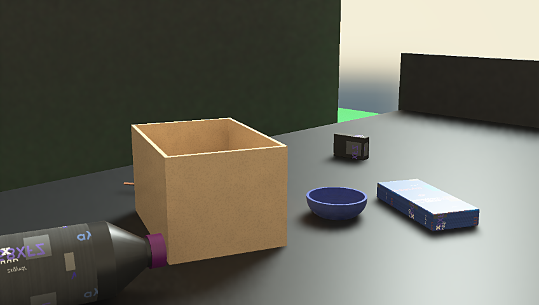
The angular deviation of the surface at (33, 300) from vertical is 19 deg.
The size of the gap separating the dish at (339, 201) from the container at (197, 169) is 0.06 m.
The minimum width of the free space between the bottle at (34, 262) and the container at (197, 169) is 0.03 m.
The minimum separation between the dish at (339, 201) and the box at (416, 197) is 0.04 m.
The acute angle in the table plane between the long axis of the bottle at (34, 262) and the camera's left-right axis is 26 deg.
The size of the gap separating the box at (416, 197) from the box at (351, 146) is 0.18 m.
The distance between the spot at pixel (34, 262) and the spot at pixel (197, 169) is 0.17 m.
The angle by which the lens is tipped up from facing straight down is 77 deg.
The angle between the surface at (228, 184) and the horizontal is 90 deg.
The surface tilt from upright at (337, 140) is 0 deg.
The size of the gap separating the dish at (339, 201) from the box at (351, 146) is 0.24 m.
